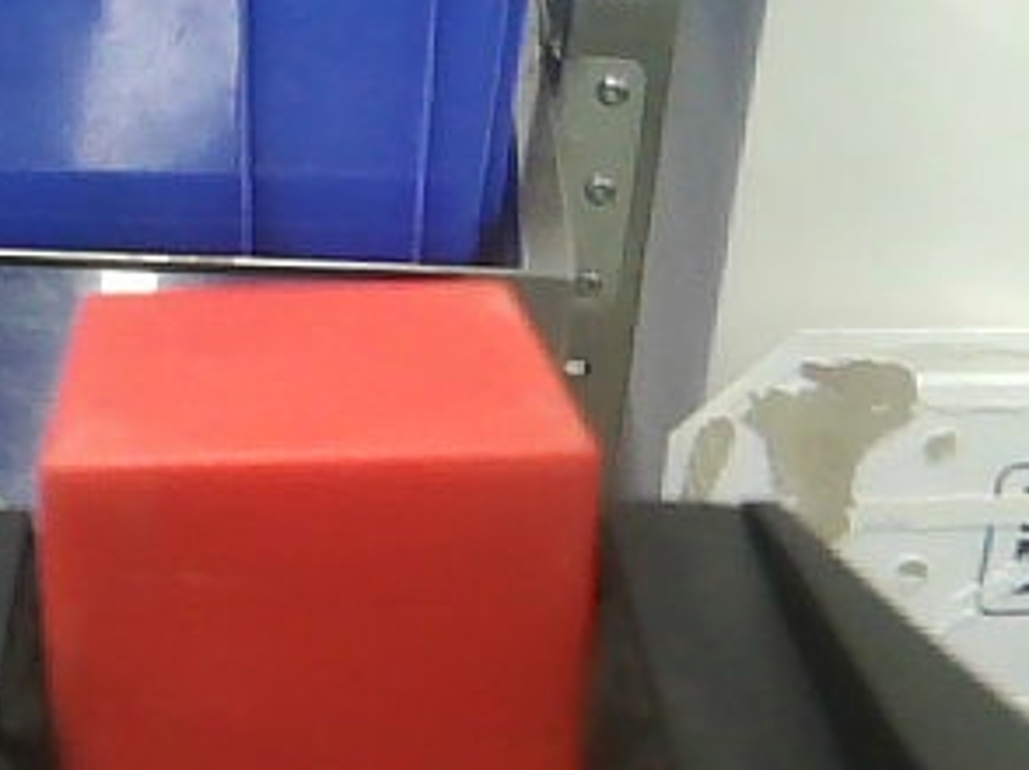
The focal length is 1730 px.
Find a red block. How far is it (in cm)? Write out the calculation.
Position in the image: (323, 638)
Endpoints: (40, 614), (596, 614)
Span in the image = 596 − 40 = 556 px
Physical span ≈ 3.5 cm
Depth = focal length × physical span / span in the image = 1730 × 3.5 / 556 = 10.9 cm
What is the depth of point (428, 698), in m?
0.11
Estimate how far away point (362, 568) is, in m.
0.10
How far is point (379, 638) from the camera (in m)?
0.11
